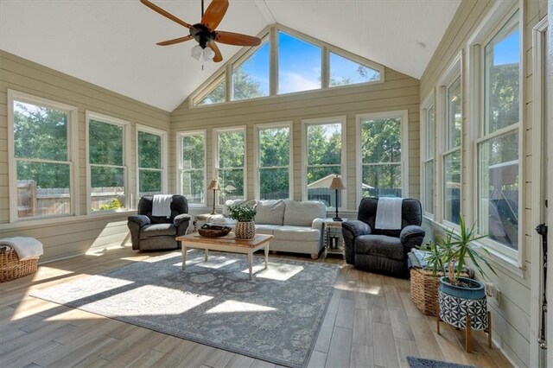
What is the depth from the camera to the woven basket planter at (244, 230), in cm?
361.1
